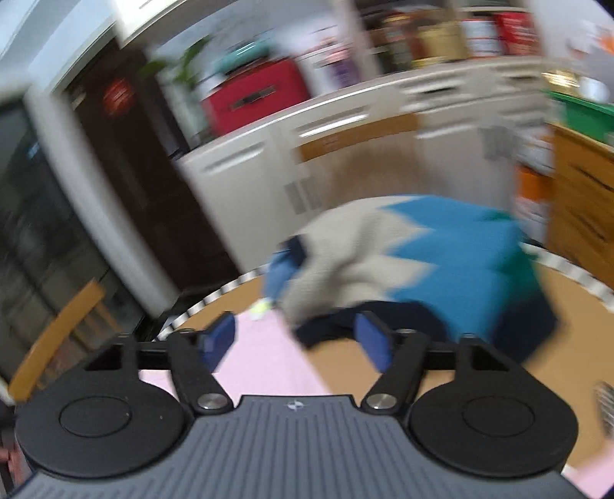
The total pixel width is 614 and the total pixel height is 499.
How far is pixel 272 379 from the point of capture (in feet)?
1.154

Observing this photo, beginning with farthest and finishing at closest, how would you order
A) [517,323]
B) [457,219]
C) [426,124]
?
1. [426,124]
2. [457,219]
3. [517,323]

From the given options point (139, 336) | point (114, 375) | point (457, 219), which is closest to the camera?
point (114, 375)

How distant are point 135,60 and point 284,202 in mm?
1379

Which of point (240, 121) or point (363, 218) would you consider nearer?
point (363, 218)

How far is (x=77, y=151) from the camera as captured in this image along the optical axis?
59.16 inches

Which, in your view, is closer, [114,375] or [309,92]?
[114,375]

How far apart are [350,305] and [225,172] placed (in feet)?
3.100

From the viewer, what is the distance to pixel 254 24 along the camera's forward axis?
993mm

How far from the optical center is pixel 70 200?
163.4cm

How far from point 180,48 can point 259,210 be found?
94.3cm

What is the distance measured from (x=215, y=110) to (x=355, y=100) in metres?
0.558

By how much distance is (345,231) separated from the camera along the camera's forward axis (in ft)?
1.416

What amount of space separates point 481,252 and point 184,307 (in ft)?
7.270

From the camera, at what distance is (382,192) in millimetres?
1034

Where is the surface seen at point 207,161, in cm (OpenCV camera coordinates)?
(-37.3, -37.4, 113.3)

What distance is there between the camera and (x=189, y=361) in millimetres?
72

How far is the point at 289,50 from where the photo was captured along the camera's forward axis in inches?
41.30

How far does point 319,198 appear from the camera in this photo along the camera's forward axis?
3.847 feet

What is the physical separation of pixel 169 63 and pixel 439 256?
4.926 ft

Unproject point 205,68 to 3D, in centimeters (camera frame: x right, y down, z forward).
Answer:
(-43.1, -87.1, 112.0)

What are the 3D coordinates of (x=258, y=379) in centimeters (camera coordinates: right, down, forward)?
(-5.0, 17.6, 36.0)

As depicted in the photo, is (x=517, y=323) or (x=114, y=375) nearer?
(x=114, y=375)
